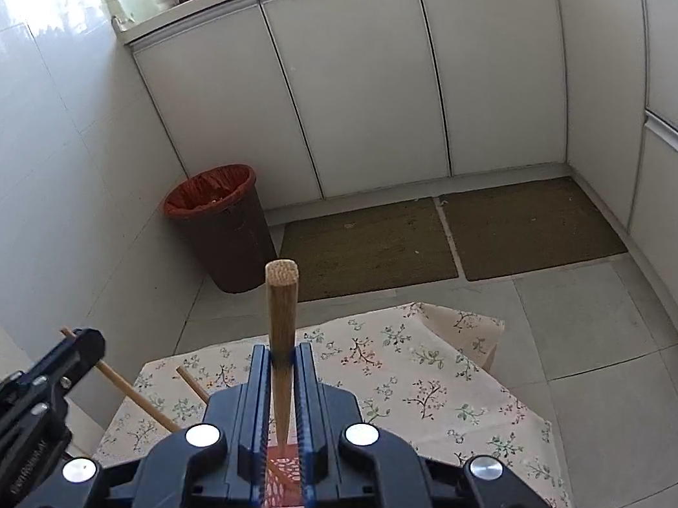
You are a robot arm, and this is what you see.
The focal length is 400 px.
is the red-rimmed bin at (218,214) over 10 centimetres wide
yep
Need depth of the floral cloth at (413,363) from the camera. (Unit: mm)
486 millimetres
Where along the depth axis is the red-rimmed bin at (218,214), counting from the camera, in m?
0.968 metres
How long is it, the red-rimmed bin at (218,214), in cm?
36.4 centimetres
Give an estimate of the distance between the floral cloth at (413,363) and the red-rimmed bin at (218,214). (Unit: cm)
63.1 centimetres
